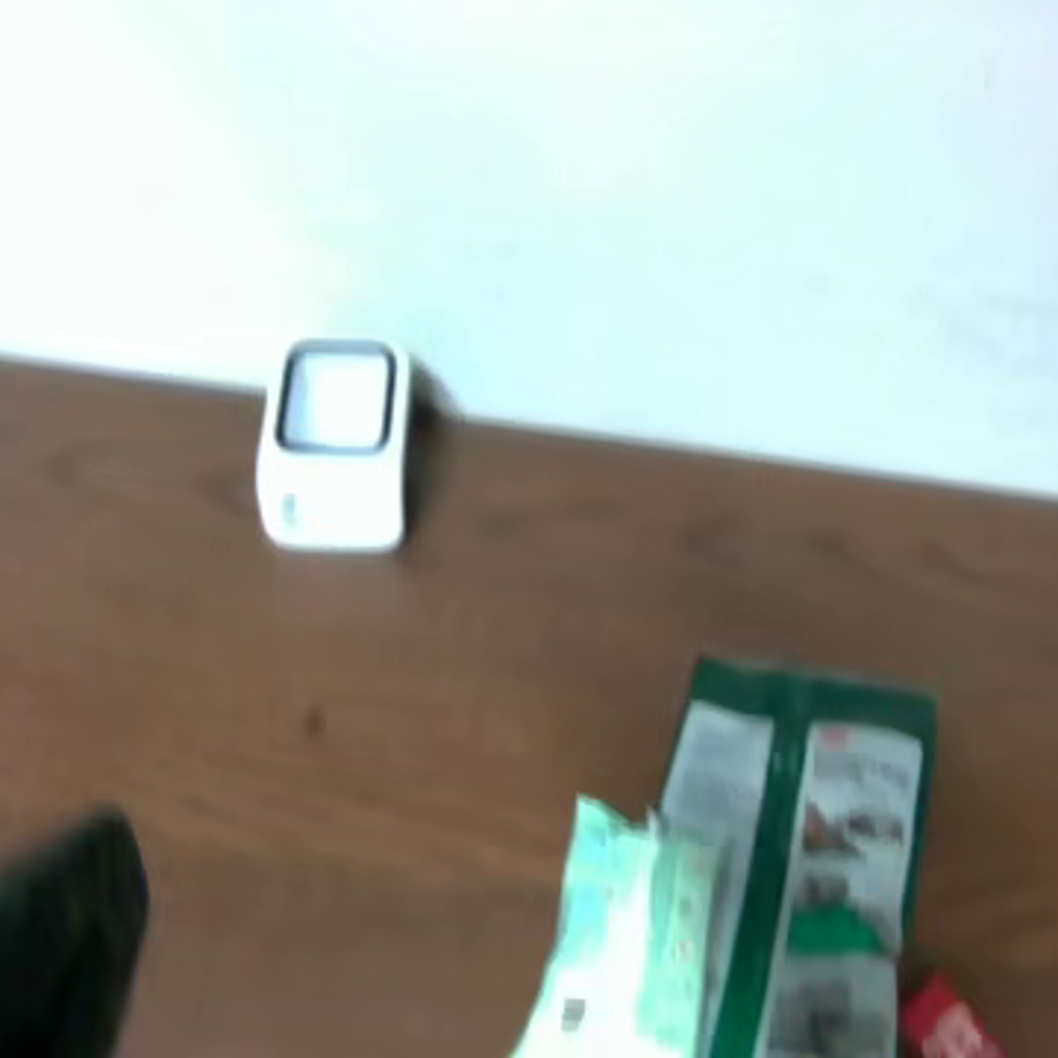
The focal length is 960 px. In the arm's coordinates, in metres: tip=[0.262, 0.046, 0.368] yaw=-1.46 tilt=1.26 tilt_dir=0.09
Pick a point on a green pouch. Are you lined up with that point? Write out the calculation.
Green pouch: pixel (800, 768)
Going straight down, the gripper lands: below the image
Error right in the image ≈ 0.128 m
Error up in the image ≈ 0.241 m
Image right, in the arm's axes = (cos(yaw), sin(yaw)) = (cos(-1.46), sin(-1.46)) = (0.111, -0.994)
Image up, in the arm's axes = (-sin(yaw), cos(yaw)) = (0.994, 0.111)
Move = error right * image right + error up * image up = 0.128 * (0.111, -0.994) + 0.241 * (0.994, 0.111) = (0.254, -0.100) m
New position = tip + move = (0.262, 0.046) + (0.254, -0.100) = (0.516, -0.054) m
Length of the move = sqrt(0.254^2 + (-0.100)^2) = 0.273 m
Lined up (within 0.02 m)? 0.273 >= 0.02, so no
